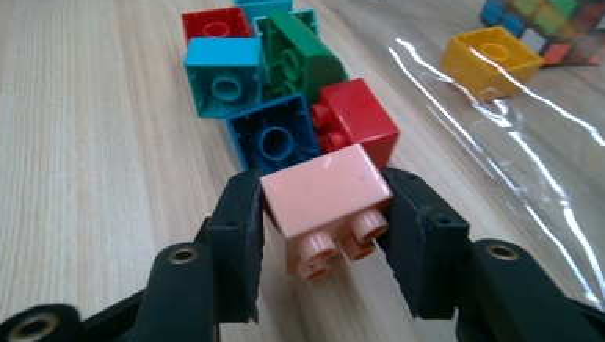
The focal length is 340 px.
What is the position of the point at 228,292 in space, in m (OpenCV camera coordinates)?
(-0.015, 0.025, 0.070)

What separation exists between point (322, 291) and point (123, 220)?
8.1 centimetres

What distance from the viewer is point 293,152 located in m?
0.137

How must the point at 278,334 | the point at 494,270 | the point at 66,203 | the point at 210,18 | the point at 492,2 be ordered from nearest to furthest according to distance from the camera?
the point at 494,270 → the point at 278,334 → the point at 66,203 → the point at 210,18 → the point at 492,2

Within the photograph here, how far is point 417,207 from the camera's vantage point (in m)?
0.074

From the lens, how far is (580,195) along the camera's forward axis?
14.7 cm

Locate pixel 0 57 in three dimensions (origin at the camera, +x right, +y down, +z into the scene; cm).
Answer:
(-16.7, -6.3, 18.4)

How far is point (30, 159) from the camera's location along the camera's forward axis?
0.479 feet

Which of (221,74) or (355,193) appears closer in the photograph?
(355,193)

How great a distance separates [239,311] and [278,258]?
0.045 meters

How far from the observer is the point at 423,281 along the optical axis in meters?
0.071

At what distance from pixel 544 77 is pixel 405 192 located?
166mm

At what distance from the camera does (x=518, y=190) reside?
0.147 meters

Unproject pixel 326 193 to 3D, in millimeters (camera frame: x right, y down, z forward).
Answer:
(5, 5, 78)

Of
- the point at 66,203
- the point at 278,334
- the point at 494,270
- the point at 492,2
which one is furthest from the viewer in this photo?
the point at 492,2

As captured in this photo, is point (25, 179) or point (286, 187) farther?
point (25, 179)

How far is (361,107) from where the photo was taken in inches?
5.03

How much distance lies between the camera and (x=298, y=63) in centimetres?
12.9

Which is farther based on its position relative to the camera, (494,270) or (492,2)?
(492,2)

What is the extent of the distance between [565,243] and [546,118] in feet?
0.230

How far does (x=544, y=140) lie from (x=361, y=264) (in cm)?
11.3

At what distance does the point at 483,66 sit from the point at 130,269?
0.177m

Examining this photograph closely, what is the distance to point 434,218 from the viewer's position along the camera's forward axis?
6.9 cm
